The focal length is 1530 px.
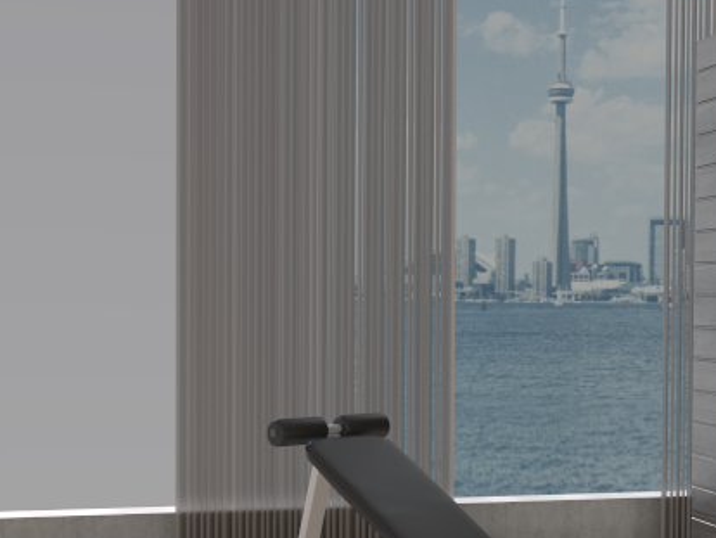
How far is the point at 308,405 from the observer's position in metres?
6.22

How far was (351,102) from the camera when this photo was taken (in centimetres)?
624

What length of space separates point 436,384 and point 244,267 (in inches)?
35.6

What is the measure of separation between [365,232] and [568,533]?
1.55 m

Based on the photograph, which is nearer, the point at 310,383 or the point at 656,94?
the point at 310,383

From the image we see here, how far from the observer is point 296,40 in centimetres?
620

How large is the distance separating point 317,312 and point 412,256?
450 millimetres

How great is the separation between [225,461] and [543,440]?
30319 mm

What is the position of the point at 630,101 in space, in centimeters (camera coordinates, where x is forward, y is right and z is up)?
(3532, 631, 390)

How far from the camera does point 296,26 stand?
6.20 meters

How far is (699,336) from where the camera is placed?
5.93 metres

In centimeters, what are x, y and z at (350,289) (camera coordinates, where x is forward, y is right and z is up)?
(621, -3, -8)

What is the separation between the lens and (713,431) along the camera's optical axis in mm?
5777

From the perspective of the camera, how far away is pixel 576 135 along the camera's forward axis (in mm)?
35751

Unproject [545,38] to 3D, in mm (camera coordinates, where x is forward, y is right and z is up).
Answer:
(36051, 4408, 5401)

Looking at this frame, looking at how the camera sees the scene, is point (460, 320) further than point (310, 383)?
Yes

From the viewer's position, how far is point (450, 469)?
247 inches

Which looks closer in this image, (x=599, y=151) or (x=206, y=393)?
(x=206, y=393)

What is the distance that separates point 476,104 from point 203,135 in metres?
30.8

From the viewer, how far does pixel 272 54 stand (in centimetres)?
620

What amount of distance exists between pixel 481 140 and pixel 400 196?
3050cm
